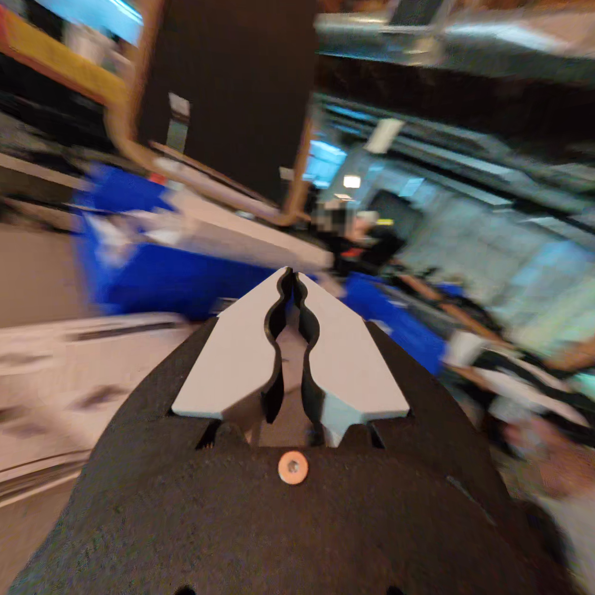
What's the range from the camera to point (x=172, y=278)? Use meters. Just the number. 0.259
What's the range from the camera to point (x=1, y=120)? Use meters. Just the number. 2.072
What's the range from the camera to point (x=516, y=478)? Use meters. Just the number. 0.310
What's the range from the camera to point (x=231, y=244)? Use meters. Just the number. 0.274
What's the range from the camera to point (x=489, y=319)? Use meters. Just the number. 1.504
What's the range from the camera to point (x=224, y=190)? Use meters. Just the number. 0.415
